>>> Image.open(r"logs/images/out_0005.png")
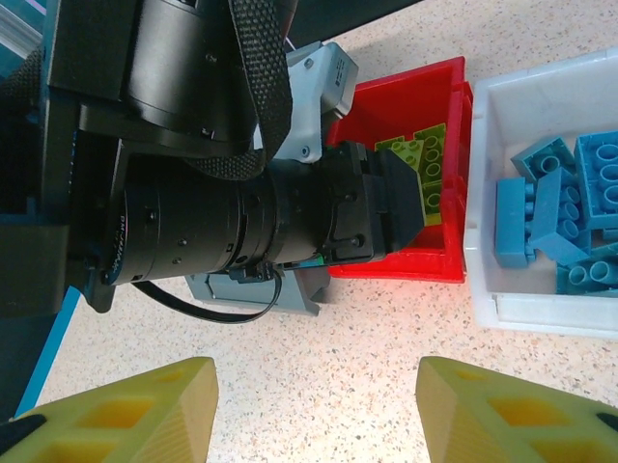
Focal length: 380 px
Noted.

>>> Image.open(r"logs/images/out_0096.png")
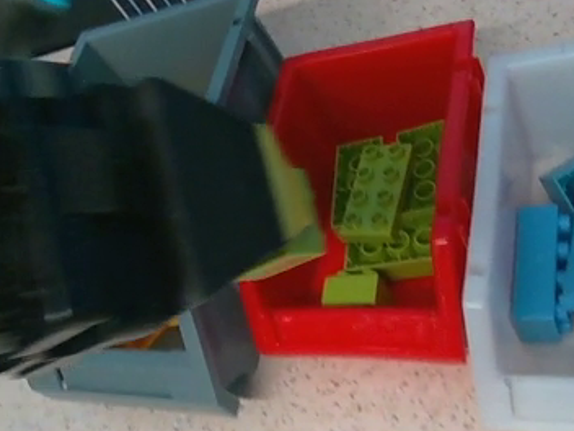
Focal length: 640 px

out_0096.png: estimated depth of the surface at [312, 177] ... 413 millimetres
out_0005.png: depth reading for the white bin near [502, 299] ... 248 millimetres
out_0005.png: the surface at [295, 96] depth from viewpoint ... 212 millimetres
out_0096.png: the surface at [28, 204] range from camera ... 129 millimetres
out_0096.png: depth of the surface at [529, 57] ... 323 millimetres
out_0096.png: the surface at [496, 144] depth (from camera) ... 305 millimetres
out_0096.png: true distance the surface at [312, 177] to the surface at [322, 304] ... 83 millimetres
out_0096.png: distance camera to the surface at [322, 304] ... 387 millimetres
